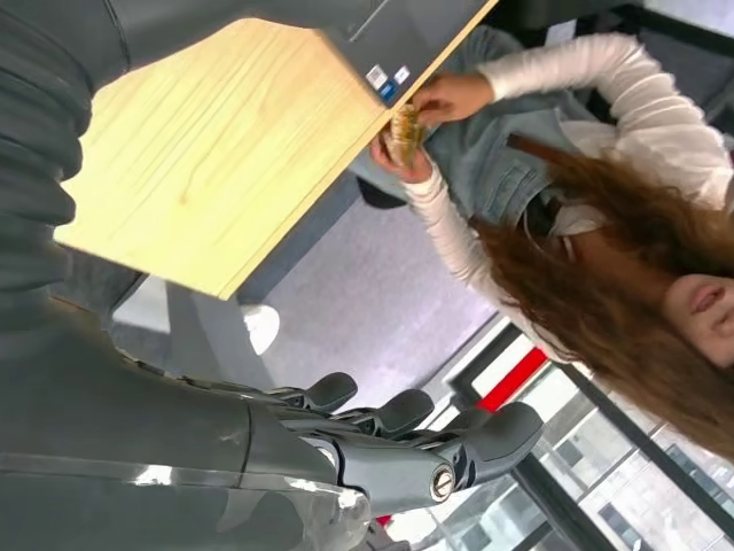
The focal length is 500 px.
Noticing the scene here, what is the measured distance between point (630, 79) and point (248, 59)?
534 mm

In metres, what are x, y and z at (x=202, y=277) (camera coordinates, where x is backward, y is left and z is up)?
(-0.594, 0.191, -0.002)

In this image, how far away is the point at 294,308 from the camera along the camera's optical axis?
2072 mm

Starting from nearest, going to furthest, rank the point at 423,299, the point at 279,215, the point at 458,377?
the point at 279,215, the point at 423,299, the point at 458,377

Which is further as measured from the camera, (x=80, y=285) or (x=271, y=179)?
(x=80, y=285)

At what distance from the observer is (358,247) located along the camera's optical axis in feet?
6.66

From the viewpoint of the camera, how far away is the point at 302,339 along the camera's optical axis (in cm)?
225.0

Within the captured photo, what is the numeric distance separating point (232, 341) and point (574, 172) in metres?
1.05

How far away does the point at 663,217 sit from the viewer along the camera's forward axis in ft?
1.98

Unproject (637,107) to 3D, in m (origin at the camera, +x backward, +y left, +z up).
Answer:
(-0.654, -0.373, 0.232)

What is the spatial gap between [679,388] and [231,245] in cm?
52.9

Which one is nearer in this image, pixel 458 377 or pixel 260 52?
pixel 260 52

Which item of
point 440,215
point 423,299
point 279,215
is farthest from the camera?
point 423,299

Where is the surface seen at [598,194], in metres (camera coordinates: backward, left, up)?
(-0.658, -0.318, 0.111)

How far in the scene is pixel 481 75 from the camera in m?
0.70

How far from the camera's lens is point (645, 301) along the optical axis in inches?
23.12

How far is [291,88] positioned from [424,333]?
249.1cm

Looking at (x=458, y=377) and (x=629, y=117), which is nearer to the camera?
(x=629, y=117)

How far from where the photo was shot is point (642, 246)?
0.63 meters

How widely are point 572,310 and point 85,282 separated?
1.30 metres

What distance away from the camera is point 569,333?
63.1 centimetres

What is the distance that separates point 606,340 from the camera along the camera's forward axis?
58.8 centimetres

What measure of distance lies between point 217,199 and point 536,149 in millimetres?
455
